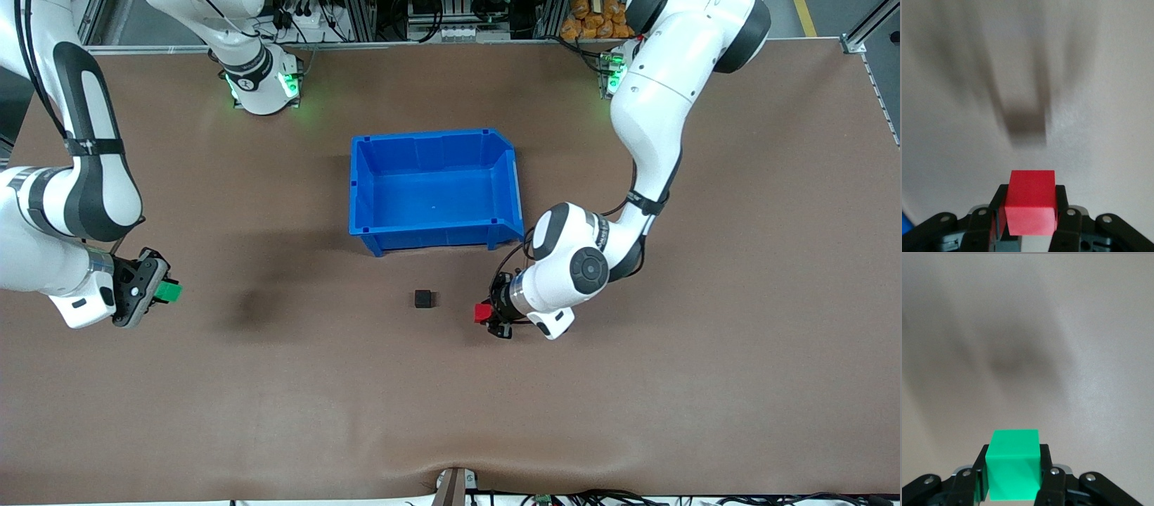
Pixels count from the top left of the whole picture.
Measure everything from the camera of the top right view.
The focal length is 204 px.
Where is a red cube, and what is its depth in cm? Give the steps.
Position in the image: (1031, 202)
Endpoints: (1031, 170), (1031, 235)
Apparent size = 235 - 170 = 65 px
Real size ≈ 4.4 cm
Distance from the camera = focal length × real size / apparent size = 204 × 4.4 / 65 = 13.8 cm
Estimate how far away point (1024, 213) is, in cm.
12.8
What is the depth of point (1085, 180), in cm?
23.6
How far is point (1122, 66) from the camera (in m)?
0.16
